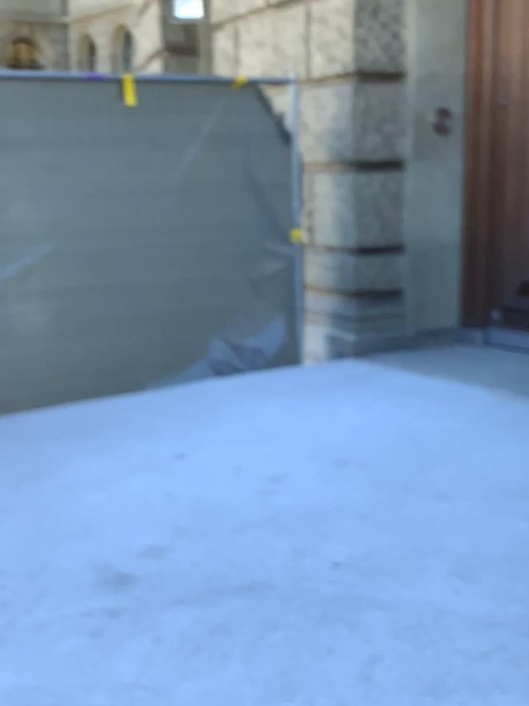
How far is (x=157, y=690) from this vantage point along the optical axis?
9.08 ft

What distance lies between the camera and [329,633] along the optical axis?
3.04 meters

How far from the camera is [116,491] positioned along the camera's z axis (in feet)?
14.2

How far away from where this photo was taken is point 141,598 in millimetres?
3326

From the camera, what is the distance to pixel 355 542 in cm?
370

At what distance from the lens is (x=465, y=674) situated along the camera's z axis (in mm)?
2783

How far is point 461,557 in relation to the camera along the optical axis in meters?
3.52
